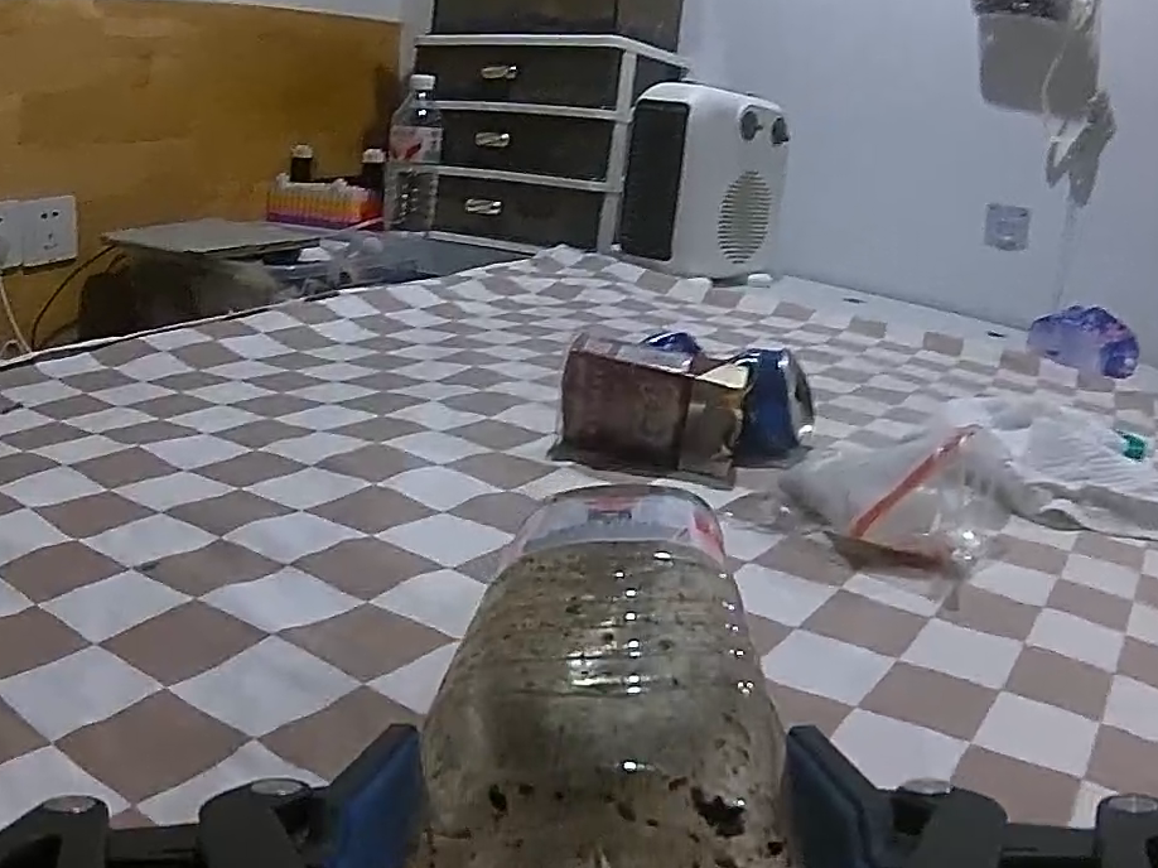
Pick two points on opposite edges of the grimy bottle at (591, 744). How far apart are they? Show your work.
Actual size ≈ 5.1 cm
Edges: (421, 744), (785, 744)
Size in pixels = 785 − 421 = 364 px
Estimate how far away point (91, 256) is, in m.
1.113
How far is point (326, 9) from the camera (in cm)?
131.8
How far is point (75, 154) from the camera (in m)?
1.040
